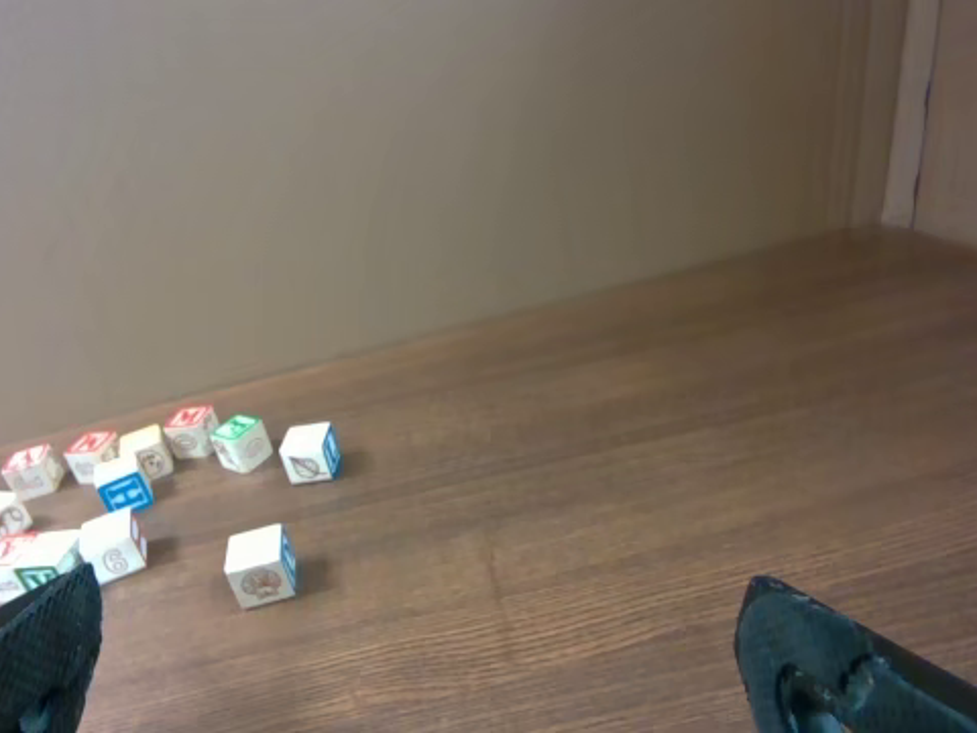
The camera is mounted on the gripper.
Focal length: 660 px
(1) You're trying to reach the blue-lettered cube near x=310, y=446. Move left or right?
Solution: left
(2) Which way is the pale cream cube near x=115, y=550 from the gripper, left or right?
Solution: left
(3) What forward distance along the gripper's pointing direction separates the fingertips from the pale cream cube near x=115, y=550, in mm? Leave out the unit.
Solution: 241
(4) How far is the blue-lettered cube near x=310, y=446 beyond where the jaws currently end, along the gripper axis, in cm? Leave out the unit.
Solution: 30.9
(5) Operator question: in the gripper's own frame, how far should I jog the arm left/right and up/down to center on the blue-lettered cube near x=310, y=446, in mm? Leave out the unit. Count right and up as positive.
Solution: [-75, -164]
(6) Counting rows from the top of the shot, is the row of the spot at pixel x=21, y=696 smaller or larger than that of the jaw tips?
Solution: larger
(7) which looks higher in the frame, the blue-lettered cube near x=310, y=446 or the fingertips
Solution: the blue-lettered cube near x=310, y=446
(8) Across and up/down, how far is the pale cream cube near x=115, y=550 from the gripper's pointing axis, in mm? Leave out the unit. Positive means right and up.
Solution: [-185, -196]
